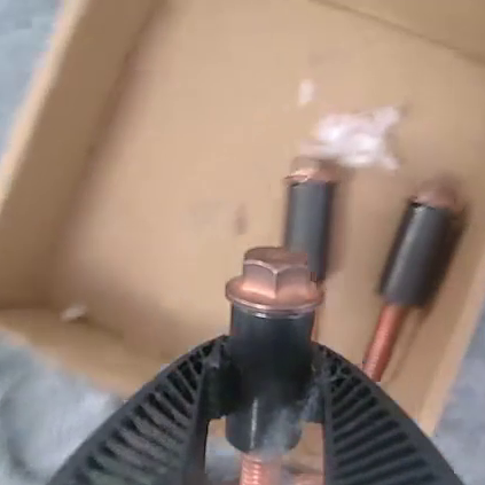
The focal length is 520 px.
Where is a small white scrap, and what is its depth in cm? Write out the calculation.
Pixel: (349, 139)
Opposite edges: (349, 166), (351, 114)
Span in pixels = sqrt((351 - 349)^2 + (166 - 114)^2) = 52 px
Actual span: about 2.1 cm
Distance from the camera = focal length * actual span / span in pixels = 520 * 2.1 / 52 = 21.0 cm
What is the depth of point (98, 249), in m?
0.21
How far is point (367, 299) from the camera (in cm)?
20.3
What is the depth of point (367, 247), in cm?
20.4
